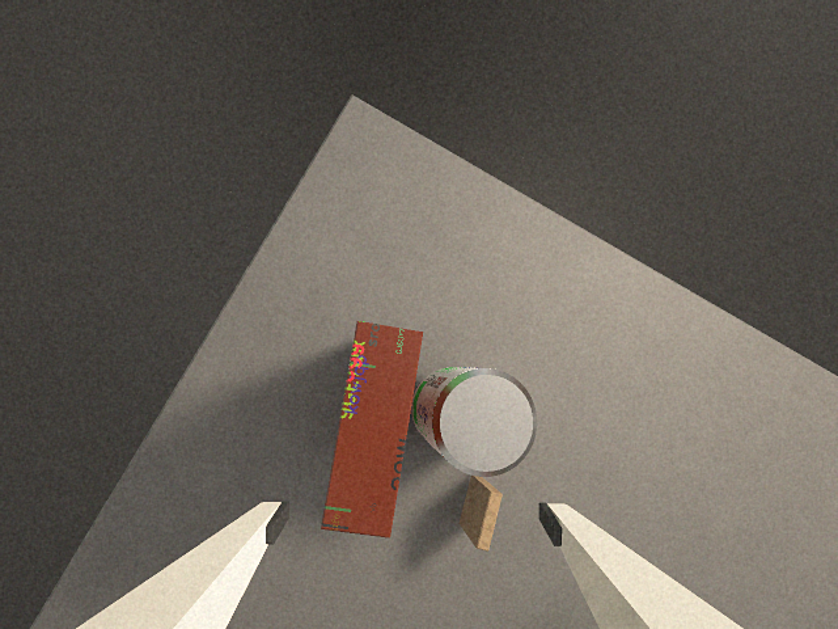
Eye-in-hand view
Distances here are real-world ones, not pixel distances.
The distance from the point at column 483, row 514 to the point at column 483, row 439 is 8.7 cm.
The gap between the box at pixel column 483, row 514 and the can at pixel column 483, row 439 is 2.3 cm.
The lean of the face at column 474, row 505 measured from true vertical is 0 deg.
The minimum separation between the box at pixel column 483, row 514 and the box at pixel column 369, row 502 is 8.0 cm.
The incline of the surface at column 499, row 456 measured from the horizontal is 0 deg.
